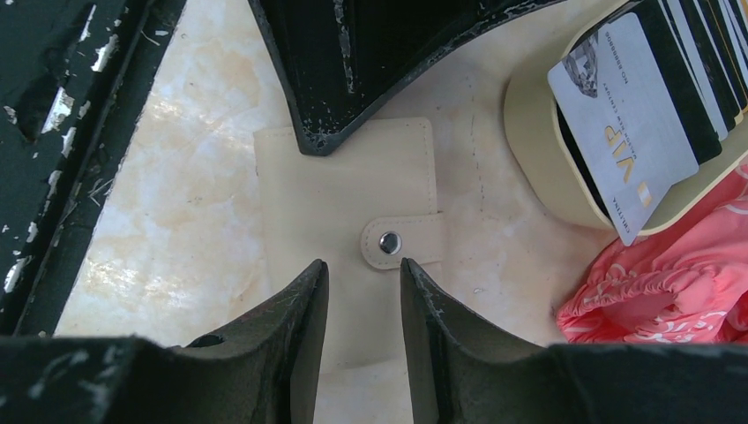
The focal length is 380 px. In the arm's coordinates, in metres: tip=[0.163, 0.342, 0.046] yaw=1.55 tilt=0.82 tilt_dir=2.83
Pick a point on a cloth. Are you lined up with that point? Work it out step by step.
Cloth: pixel (663, 291)
Going straight down, the gripper lands at: (350, 256)
Offset right in the image ≈ 0.121 m
Offset up in the image ≈ -0.011 m
Image right, in the arm's axes = (cos(yaw), sin(yaw)) = (cos(1.55), sin(1.55)) = (0.021, 1.000)
Image up, in the arm's axes = (-sin(yaw), cos(yaw)) = (-1.000, 0.021)
Move = offset right * image right + offset up * image up = 0.121 * (0.021, 1.000) + (-0.011) * (-1.000, 0.021) = (0.014, 0.121) m
Goal = tip + move = (0.163, 0.342) + (0.014, 0.121) = (0.177, 0.463) m
Length of the move = sqrt(0.014^2 + 0.121^2) = 0.122 m
Lined up (within 0.02 m)? 0.122 >= 0.02, so no
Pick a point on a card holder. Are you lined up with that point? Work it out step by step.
Card holder: pixel (349, 202)
Going straight down, the gripper lands at: (350, 256)
Offset right in the image ≈ 0.000 m
Offset up in the image ≈ 0.024 m
Image right, in the arm's axes = (cos(yaw), sin(yaw)) = (cos(1.55), sin(1.55)) = (0.021, 1.000)
Image up, in the arm's axes = (-sin(yaw), cos(yaw)) = (-1.000, 0.021)
Move = offset right * image right + offset up * image up = 0.000 * (0.021, 1.000) + 0.024 * (-1.000, 0.021) = (-0.024, 0.001) m
Goal = tip + move = (0.163, 0.342) + (-0.024, 0.001) = (0.139, 0.343) m
Length of the move = sqrt((-0.024)^2 + 0.001^2) = 0.024 m
Lined up (within 0.02 m)? 0.024 >= 0.02, so no
